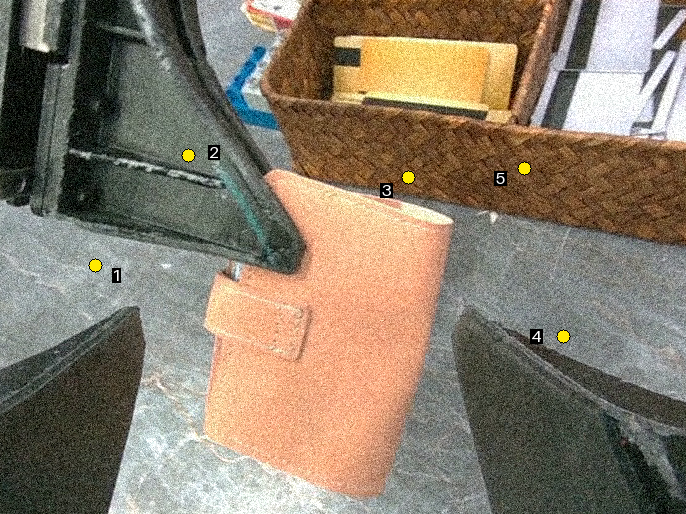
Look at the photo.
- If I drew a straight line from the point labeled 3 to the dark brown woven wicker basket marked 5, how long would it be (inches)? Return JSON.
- {"result_in": 2.9}
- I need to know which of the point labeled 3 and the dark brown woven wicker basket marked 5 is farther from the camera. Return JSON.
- {"result": "point labeled 3"}
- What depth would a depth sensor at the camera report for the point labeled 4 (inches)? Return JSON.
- {"result_in": 11.5}
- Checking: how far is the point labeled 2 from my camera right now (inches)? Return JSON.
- {"result_in": 6.7}
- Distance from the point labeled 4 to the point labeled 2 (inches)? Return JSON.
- {"result_in": 8.6}
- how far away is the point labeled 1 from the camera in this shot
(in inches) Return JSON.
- {"result_in": 15.1}
